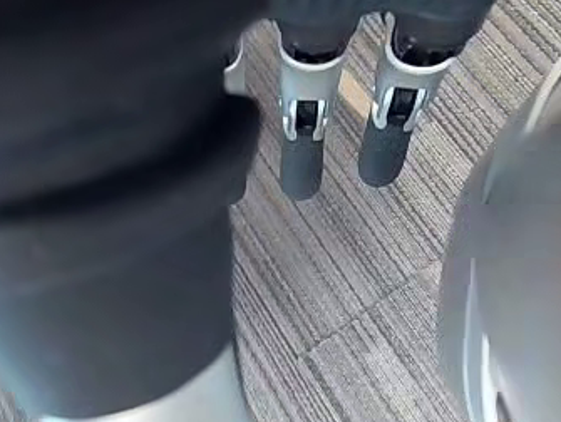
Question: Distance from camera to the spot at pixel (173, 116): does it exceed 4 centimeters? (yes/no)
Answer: yes

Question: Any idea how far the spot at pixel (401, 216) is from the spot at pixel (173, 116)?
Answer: approximately 60.5 centimeters

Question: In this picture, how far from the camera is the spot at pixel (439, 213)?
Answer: approximately 61.4 centimeters

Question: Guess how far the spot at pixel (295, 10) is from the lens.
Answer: approximately 6.6 centimeters

